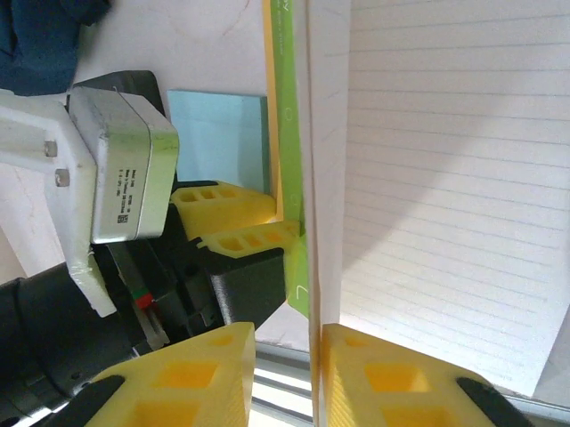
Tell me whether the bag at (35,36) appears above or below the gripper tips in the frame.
Above
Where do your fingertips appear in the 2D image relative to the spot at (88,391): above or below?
Above
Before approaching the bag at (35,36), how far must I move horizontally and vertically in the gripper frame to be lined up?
Left 168 mm, up 74 mm
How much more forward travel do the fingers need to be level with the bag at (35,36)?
188 mm
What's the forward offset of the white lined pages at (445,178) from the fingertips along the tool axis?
77 mm
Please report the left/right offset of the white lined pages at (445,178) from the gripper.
Right 70 mm
